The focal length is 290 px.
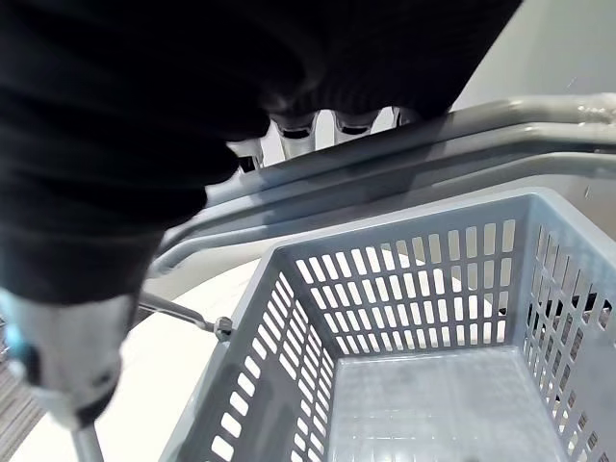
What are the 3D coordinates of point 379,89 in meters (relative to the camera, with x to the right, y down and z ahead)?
(0.020, -0.039, 0.074)

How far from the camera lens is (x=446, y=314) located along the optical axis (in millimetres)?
344

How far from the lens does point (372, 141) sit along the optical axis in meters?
0.094

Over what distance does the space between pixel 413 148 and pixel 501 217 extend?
0.753 feet

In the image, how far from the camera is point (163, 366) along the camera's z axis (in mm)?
560

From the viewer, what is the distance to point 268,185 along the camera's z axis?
10.3 cm

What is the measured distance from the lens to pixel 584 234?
0.189 m

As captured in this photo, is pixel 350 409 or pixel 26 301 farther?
pixel 350 409

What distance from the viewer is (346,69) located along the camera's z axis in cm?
6.6

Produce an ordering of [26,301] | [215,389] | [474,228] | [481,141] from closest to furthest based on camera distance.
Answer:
[26,301], [481,141], [215,389], [474,228]

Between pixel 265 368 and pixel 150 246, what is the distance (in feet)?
0.699

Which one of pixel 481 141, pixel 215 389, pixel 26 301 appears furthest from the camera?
pixel 215 389

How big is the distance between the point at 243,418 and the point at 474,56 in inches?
10.02

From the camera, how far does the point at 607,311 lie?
0.179 meters

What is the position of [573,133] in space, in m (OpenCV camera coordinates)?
(0.077, -0.031, 0.081)

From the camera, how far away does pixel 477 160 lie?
0.289 ft

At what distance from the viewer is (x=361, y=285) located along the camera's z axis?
32.8 cm

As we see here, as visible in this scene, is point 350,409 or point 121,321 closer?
point 121,321

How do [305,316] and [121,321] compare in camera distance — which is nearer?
[121,321]

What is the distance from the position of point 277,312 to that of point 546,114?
0.267 metres

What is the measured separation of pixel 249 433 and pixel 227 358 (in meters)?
0.067

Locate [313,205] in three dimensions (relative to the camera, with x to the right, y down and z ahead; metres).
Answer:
(0.004, -0.013, 0.102)
